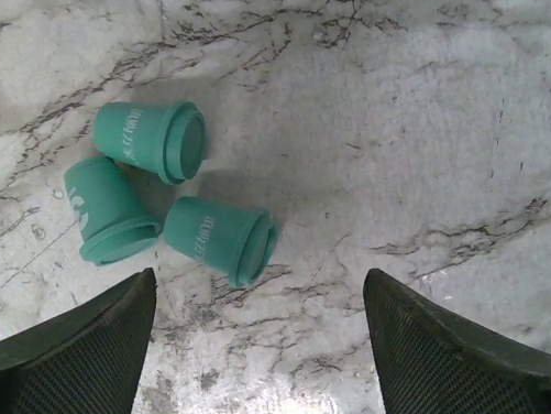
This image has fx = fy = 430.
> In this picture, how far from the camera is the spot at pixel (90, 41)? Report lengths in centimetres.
Roughly 21.0 centimetres from the viewpoint.
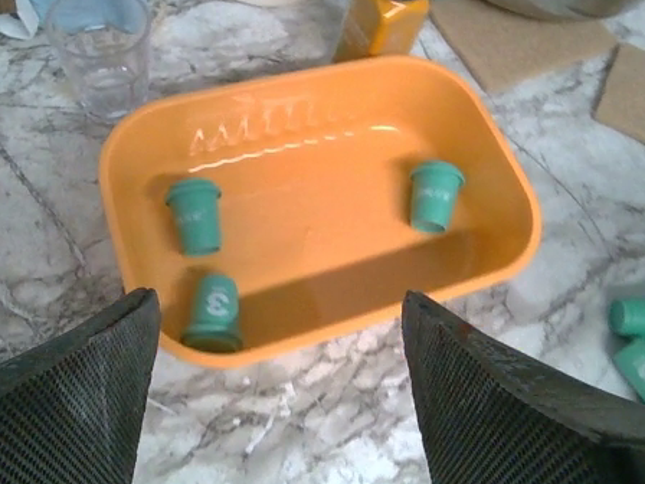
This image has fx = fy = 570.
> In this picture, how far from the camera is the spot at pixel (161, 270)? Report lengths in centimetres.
Roughly 34.5 centimetres from the viewpoint.
